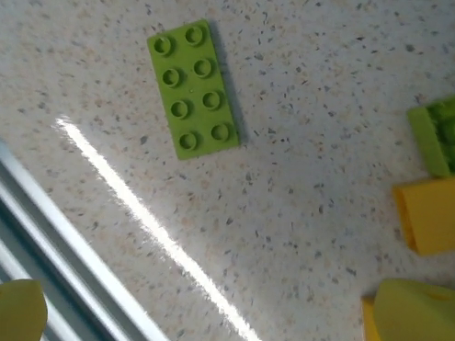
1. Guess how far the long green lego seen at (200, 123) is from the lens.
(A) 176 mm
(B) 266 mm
(A)
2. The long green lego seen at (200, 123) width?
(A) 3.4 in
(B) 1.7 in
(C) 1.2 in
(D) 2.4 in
(C)
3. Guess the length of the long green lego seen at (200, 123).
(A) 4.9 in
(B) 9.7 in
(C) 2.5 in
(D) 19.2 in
(C)
